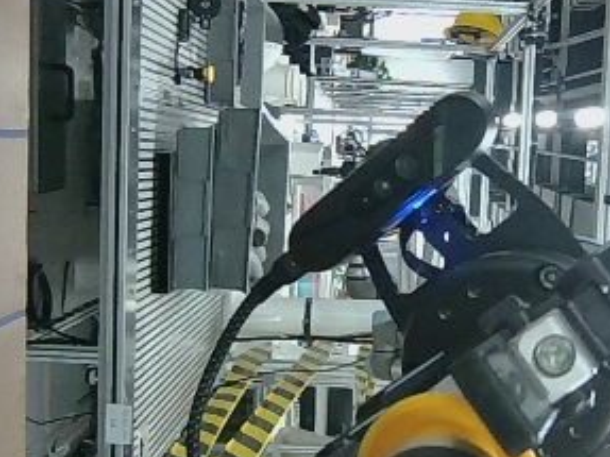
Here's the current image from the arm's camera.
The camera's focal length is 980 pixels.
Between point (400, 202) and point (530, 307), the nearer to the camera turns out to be point (530, 307).
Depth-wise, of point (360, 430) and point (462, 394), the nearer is point (462, 394).
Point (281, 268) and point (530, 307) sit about 125 mm from each other.
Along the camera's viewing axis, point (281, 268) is 399 mm out.
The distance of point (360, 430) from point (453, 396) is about 58 mm.
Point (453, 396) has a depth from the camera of 285 mm.
